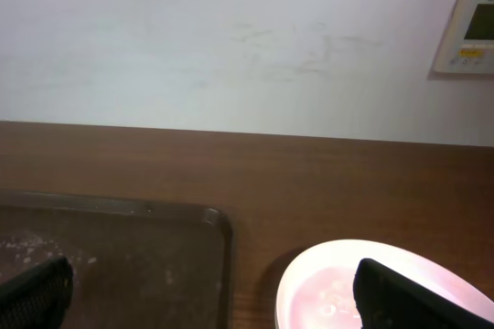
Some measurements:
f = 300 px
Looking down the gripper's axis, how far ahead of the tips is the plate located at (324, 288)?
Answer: Still 5.3 inches.
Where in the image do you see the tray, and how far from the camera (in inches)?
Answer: (77, 238), 13.5 inches
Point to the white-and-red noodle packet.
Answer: I'd need a view that shows the white-and-red noodle packet, and this one doesn't.
